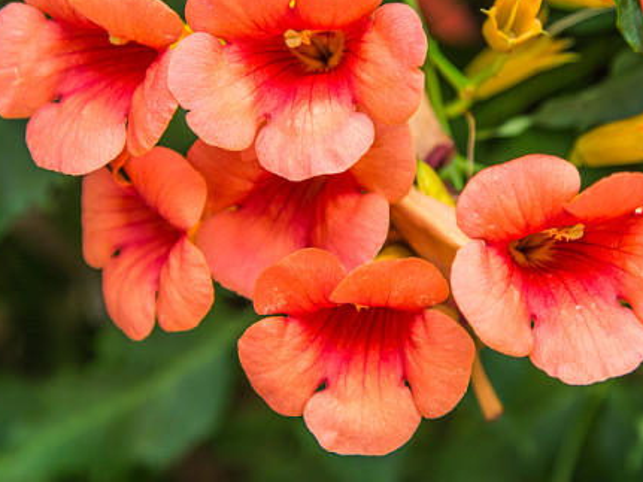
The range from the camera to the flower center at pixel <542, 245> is 29 cm.
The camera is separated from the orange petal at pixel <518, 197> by 26 cm.
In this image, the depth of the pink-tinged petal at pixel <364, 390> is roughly 27 cm.
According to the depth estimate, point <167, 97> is 27 cm from the camera.
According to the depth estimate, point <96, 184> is 30 cm from the camera.
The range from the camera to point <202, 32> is 27 cm.
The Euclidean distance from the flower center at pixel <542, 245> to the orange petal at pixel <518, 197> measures 3 cm.
